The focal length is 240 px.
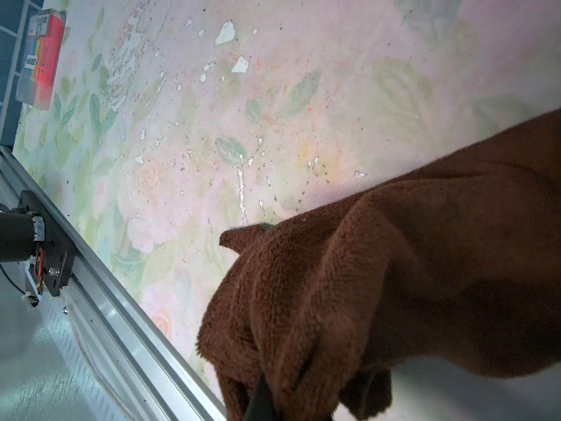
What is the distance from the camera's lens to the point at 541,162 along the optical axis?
99 millimetres

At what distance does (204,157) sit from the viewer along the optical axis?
0.673 feet

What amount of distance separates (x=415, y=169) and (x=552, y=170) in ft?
0.159

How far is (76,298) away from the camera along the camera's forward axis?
0.297 meters

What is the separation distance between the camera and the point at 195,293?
0.199 meters

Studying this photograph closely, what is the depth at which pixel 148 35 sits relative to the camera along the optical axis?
26.2 cm

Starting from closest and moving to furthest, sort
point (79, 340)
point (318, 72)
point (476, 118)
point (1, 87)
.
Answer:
1. point (476, 118)
2. point (318, 72)
3. point (79, 340)
4. point (1, 87)

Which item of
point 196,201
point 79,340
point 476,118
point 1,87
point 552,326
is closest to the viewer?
point 552,326

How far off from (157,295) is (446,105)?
259mm

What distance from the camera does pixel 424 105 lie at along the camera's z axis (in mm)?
129

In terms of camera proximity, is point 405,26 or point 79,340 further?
point 79,340

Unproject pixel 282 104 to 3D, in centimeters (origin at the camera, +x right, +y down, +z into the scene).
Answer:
(0.1, -7.1, 17.1)

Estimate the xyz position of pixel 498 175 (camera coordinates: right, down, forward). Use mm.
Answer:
(95, -14, 104)

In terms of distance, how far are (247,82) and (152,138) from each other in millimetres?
122

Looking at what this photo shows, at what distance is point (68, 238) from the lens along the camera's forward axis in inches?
12.46

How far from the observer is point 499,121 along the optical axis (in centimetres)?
11.3

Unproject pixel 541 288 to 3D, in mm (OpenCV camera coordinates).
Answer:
(105, 29, 95)

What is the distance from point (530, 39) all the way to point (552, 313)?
4.45 inches

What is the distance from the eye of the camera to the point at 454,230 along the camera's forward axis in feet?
0.345

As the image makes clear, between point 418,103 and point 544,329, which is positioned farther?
point 418,103

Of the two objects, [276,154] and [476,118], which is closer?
[476,118]

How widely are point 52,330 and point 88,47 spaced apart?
0.372 metres

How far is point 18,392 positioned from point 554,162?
2.178 feet
